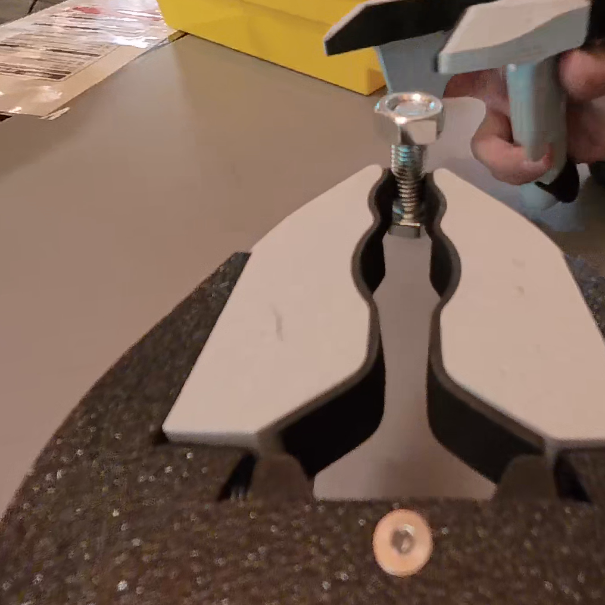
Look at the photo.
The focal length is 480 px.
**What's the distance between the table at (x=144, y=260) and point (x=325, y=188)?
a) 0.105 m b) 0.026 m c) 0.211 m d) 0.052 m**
a) 0.105 m

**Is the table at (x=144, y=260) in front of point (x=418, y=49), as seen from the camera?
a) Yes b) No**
b) No

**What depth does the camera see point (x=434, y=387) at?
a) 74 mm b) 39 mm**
a) 74 mm

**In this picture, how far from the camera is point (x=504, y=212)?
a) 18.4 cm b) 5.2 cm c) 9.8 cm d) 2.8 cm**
c) 9.8 cm

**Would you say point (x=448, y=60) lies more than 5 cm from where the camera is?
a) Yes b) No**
a) Yes

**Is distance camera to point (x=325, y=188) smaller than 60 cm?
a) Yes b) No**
a) Yes

